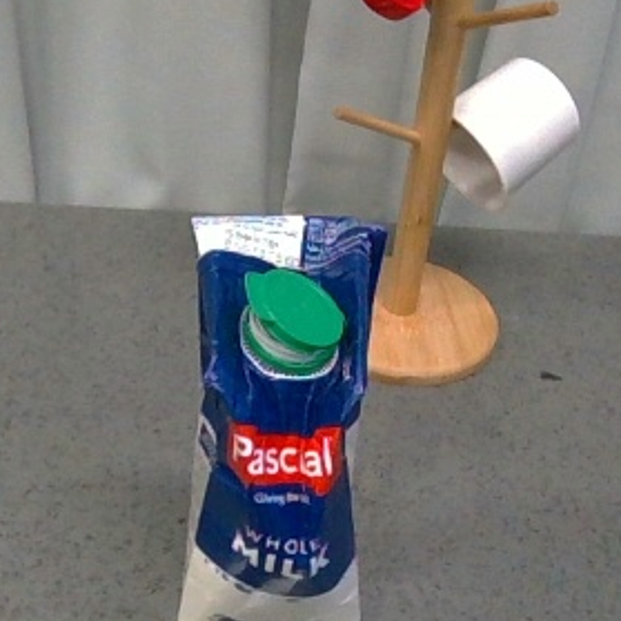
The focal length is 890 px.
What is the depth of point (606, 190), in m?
0.701
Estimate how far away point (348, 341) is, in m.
0.276
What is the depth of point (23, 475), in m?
0.469
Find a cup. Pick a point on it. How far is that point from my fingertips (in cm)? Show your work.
Where the fingertips would meet: pixel (350, 454), depth ≈ 10.2 cm
Cup: pixel (515, 121), depth ≈ 51.0 cm
Ahead = object depth - fingertip depth = 51.0 - 10.2 = 40.8 cm
Right of the fingertips ≈ 13.6 cm
Down from the fingertips ≈ -11.7 cm
Total distance = √(ahead² + right² + down²) = √(40.8² + 13.6² + (-11.7)²) = 44.6 cm
